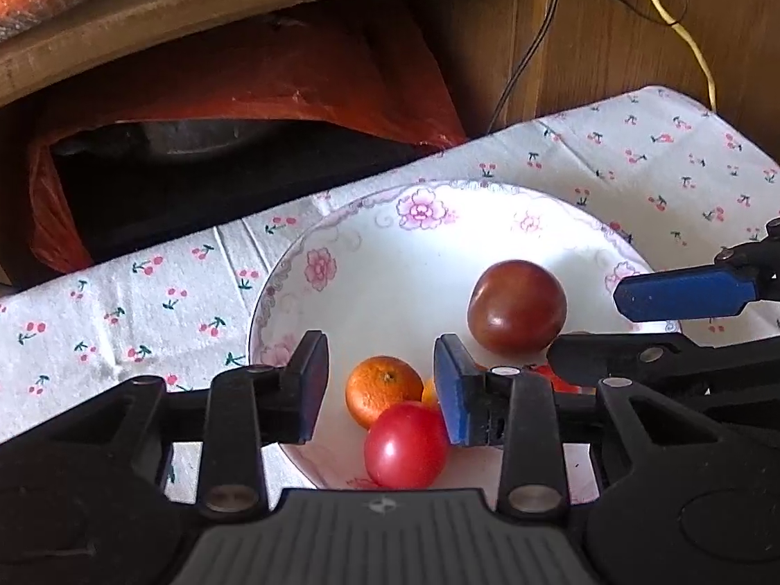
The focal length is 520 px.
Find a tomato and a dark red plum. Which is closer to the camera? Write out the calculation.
Tomato: at (406, 444), depth: about 15.3 cm
Dark red plum: at (517, 307), depth: about 19.4 cm
Comparison: 15.3 < 19.4
Answer: tomato
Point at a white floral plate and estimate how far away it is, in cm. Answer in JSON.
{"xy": [399, 257], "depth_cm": 25.1}
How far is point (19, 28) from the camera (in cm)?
19.6
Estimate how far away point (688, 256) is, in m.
0.255
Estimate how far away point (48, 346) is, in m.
0.221
